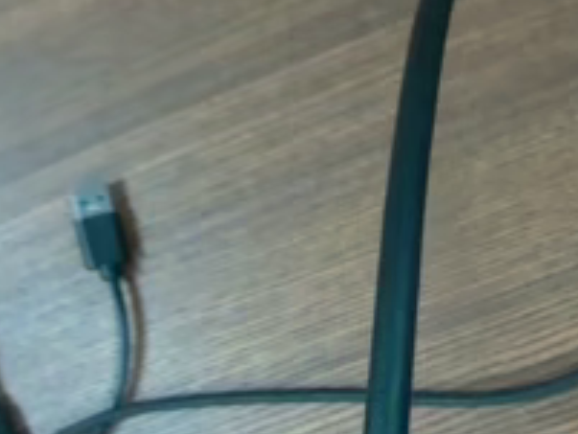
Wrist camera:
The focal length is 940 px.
does pixel (530, 334) exceed 180mm in distance from the camera
Answer:
Yes.
does pixel (314, 268) exceed 200mm in distance from the camera
Answer:
Yes.
does pixel (406, 12) exceed 540mm in distance from the camera
Answer:
No.
does pixel (228, 4) exceed 200mm in distance from the camera
Answer:
Yes.
does pixel (30, 70) exceed 180mm in distance from the camera
Answer:
Yes.
does pixel (542, 38) exceed 200mm in distance from the camera
Answer:
Yes.
distance from camera to pixel (450, 366)? In mm, please. Digits only.
Answer:
284
Distance from pixel (314, 268) to pixel (450, 366)? In mm, please. Digits only.
Answer:
53
